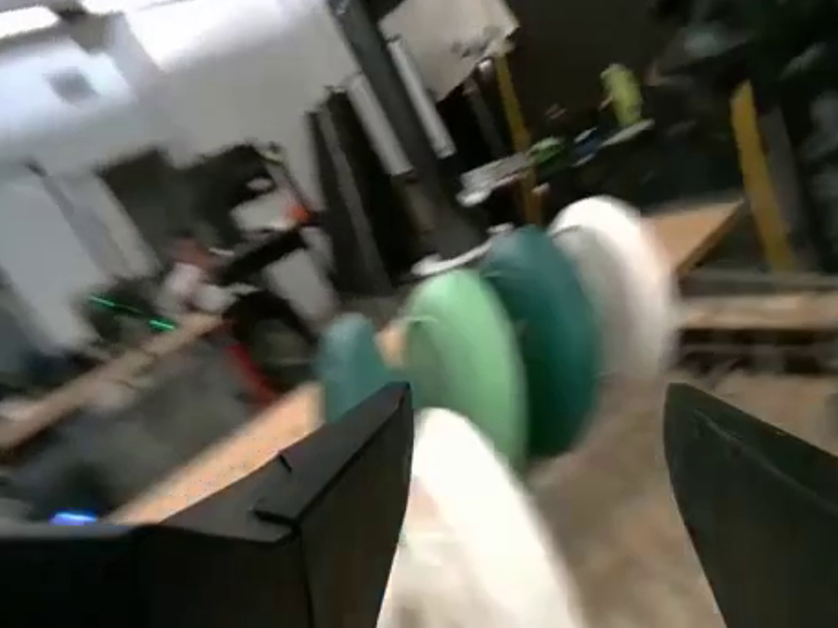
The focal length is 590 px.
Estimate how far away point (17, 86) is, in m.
3.50
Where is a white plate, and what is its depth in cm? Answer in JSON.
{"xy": [599, 231], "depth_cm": 61.7}
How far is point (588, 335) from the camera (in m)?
0.54
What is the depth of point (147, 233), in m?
3.73
